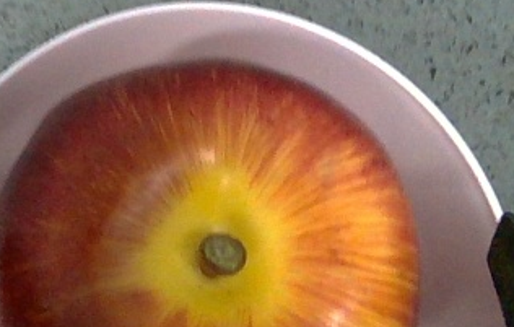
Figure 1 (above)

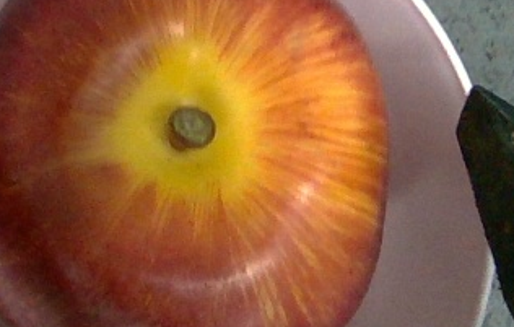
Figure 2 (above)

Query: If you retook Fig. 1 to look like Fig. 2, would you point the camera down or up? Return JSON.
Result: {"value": "down"}
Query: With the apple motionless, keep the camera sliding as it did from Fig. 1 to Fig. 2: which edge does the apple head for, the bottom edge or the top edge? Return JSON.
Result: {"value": "the top edge"}
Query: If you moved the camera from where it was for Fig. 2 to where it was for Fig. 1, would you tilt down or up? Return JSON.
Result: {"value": "up"}
